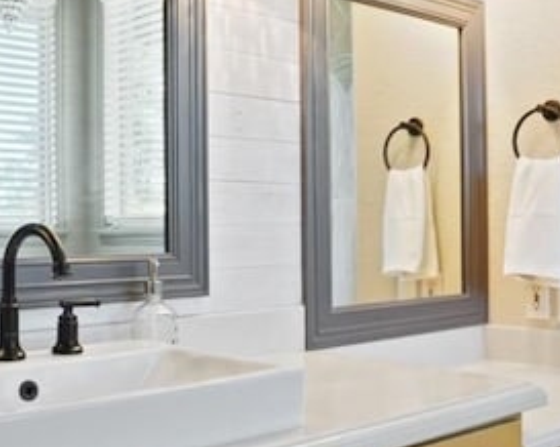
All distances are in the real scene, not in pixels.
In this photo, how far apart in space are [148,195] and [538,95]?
1.13 meters

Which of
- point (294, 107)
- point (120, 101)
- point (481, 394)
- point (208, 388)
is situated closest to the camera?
point (208, 388)

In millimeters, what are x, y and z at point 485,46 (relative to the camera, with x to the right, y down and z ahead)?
(557, -480, 2333)

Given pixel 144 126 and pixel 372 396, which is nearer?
pixel 372 396

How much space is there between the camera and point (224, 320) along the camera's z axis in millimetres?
1728

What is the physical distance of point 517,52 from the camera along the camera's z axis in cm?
227

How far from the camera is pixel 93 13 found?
1576mm

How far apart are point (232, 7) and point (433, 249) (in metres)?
0.82

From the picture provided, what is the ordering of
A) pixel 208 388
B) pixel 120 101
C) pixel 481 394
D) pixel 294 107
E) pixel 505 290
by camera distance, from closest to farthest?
pixel 208 388 < pixel 481 394 < pixel 120 101 < pixel 294 107 < pixel 505 290

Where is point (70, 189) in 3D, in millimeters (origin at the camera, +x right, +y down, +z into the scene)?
(-376, -60, 1532)

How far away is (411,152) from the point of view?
2.17 meters

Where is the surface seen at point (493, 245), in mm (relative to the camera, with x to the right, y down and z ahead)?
(577, 59, 2309)

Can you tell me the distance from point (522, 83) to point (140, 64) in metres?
1.10

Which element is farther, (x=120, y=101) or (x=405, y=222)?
(x=405, y=222)

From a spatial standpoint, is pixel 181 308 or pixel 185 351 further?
pixel 181 308

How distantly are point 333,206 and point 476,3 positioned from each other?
767 mm

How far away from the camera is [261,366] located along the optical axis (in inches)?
47.8

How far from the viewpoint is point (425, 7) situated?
218 centimetres

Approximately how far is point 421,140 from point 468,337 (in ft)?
1.76

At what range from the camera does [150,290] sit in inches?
61.3

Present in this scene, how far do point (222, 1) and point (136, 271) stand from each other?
0.59 meters

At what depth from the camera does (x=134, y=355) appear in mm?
1369

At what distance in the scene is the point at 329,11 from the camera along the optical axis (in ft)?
6.49
